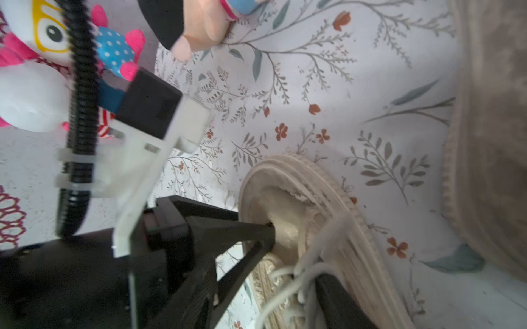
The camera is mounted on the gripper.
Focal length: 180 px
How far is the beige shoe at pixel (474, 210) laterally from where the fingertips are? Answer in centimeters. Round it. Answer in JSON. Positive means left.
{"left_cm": -9}
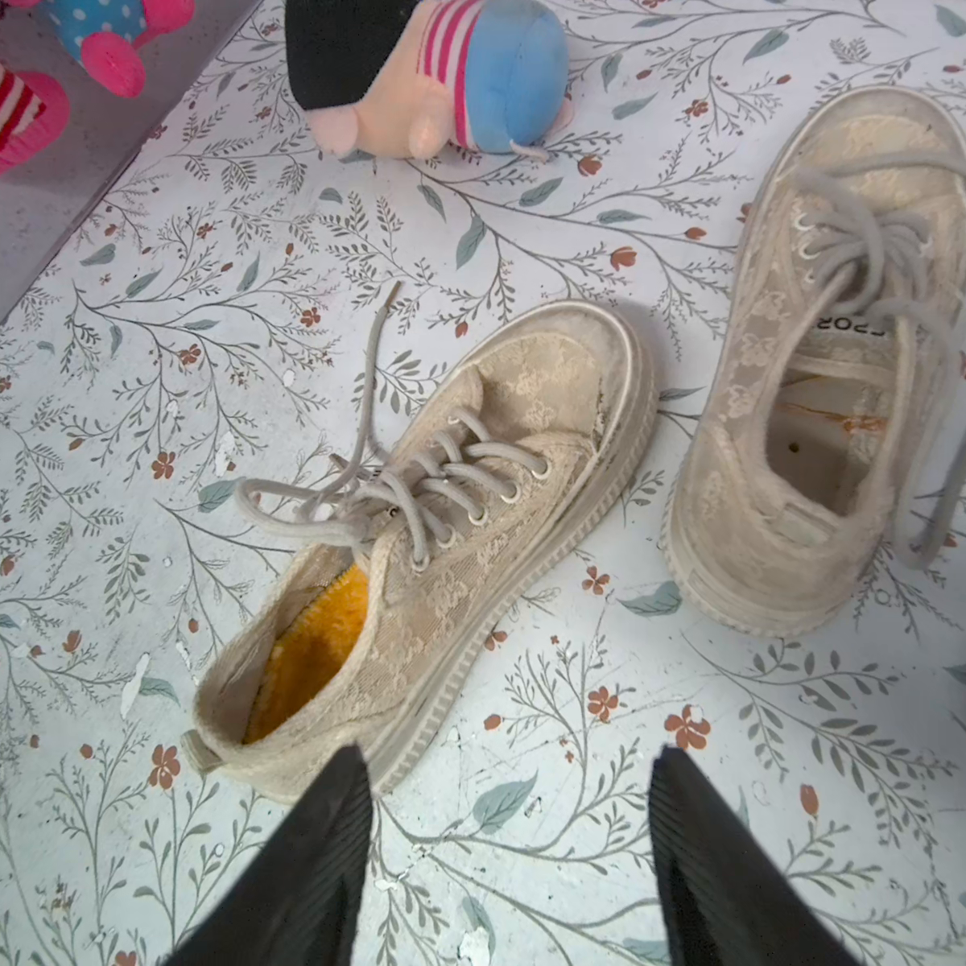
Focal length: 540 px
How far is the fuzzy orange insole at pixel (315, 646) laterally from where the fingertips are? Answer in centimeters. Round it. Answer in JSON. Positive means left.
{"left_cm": 8}
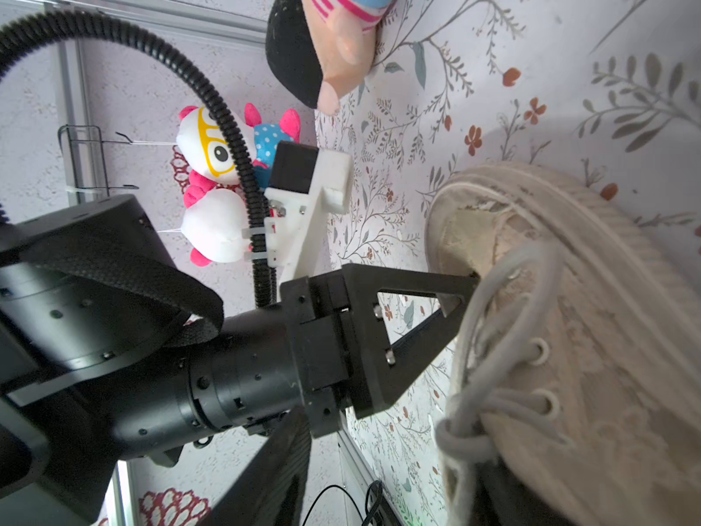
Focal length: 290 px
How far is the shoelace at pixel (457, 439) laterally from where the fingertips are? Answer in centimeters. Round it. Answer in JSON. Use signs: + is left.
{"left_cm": -2}
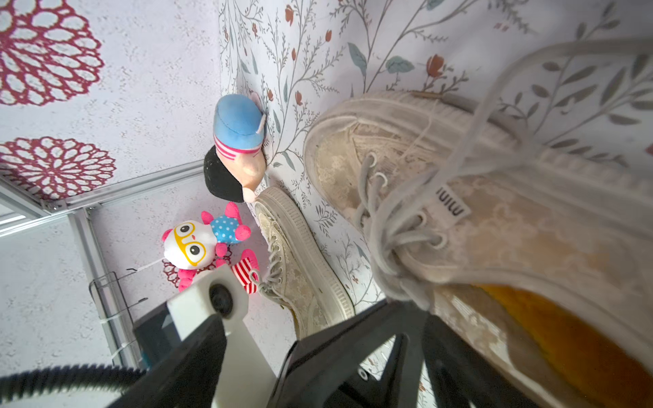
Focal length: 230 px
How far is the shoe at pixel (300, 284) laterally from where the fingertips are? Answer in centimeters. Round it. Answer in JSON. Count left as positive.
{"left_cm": 4}
